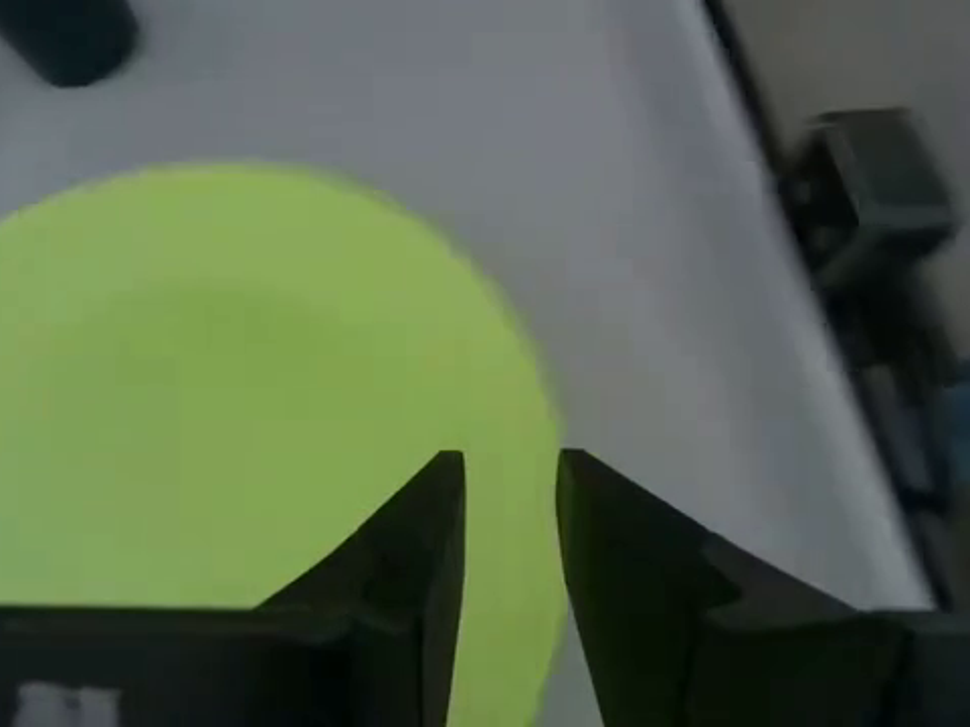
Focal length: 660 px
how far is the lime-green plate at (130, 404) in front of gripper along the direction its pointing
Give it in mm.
That'd be 118 millimeters.
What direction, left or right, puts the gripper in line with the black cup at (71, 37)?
Left, that's it.
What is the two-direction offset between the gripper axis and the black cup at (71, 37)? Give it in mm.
Aligning the claw with the black cup at (71, 37) in the gripper's frame takes 172 millimeters left and 95 millimeters up.
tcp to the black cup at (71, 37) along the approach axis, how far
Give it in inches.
8.5 inches or so.
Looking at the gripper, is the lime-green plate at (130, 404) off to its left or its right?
Going by the photo, left.
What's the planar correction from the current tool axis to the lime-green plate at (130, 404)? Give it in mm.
The gripper should go 123 millimeters left and 36 millimeters down.
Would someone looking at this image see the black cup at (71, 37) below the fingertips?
No.
